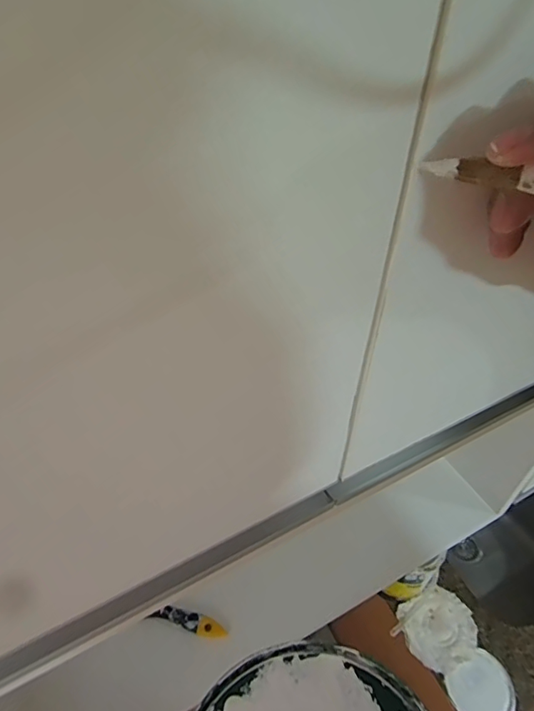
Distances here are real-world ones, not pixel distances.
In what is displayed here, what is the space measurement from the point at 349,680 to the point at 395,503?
1.446 ft

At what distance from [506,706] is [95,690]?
36.88 inches

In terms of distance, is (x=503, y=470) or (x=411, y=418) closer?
(x=411, y=418)

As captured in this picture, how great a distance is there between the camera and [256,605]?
606mm

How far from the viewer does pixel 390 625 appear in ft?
3.62

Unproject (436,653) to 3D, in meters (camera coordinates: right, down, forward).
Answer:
(0.392, 0.691, 1.067)

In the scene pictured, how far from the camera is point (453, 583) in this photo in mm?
1173

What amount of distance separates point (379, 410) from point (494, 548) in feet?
4.51

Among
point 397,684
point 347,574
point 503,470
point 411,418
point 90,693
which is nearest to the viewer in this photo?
point 397,684

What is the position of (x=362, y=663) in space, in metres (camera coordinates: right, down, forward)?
(0.061, 0.196, 0.293)

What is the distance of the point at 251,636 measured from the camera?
581 mm

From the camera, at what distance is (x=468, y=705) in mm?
1005

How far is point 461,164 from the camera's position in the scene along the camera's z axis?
5.83 inches

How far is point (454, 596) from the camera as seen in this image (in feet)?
3.79

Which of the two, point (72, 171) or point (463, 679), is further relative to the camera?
point (463, 679)

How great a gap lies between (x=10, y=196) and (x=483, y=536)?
160.1 cm

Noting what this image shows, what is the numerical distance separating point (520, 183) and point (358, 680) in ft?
0.99

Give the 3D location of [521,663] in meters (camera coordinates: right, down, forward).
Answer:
(0.587, 0.710, 1.062)

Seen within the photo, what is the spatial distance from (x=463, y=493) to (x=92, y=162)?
0.67m

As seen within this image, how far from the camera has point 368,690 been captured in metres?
0.29

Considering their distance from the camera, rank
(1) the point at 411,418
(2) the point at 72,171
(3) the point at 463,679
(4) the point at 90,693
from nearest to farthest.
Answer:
(1) the point at 411,418 → (2) the point at 72,171 → (4) the point at 90,693 → (3) the point at 463,679

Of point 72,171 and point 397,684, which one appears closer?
point 397,684

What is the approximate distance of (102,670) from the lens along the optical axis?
0.54 m
